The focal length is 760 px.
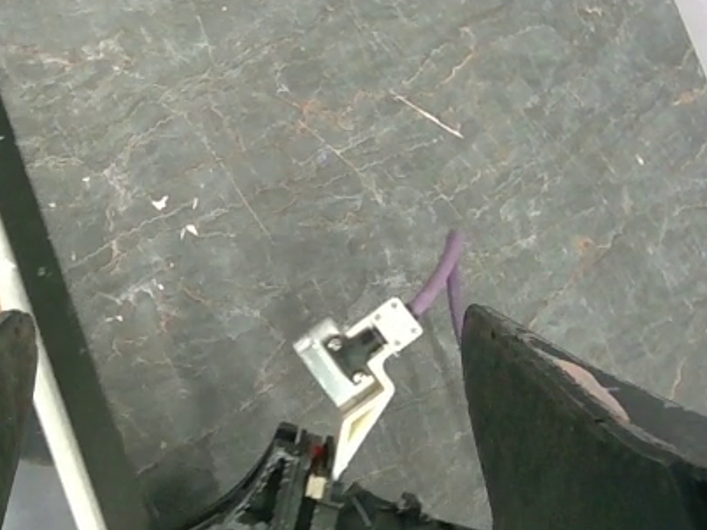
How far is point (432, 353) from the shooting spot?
0.527 metres

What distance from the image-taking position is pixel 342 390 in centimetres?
35.1

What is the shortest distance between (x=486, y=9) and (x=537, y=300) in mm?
251

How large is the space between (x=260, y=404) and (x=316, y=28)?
0.274 metres

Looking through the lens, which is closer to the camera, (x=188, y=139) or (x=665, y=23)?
(x=188, y=139)

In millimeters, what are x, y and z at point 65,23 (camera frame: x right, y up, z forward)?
(-178, 149, 443)

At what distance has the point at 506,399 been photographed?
127 mm

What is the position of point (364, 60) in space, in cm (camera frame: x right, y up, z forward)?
(0.6, 15.2, 56.3)

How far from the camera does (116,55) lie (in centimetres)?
45.7

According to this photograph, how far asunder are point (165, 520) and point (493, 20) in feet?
1.564

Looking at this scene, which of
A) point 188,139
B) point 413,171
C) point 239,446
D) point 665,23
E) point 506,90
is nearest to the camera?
point 239,446

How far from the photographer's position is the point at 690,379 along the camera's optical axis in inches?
25.93

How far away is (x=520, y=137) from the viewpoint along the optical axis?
2.064ft

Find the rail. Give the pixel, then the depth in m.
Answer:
(9, 248), 0.355 m

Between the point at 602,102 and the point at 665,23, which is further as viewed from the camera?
the point at 665,23

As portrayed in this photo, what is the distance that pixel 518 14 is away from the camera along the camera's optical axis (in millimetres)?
669

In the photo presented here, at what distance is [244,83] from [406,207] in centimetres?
14.4

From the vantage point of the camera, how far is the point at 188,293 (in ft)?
1.457
